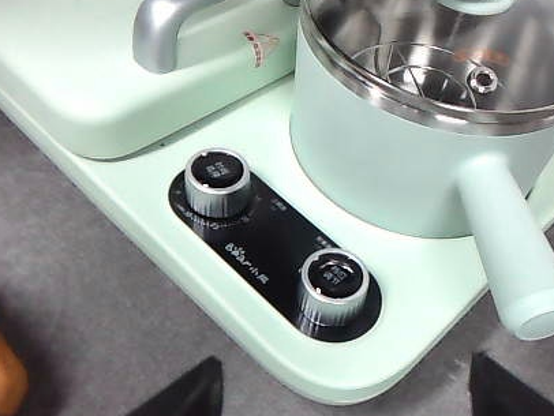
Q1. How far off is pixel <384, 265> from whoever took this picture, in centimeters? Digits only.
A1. 31.9

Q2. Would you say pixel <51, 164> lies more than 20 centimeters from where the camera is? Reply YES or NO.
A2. YES

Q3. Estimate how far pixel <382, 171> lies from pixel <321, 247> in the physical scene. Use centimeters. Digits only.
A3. 5.2

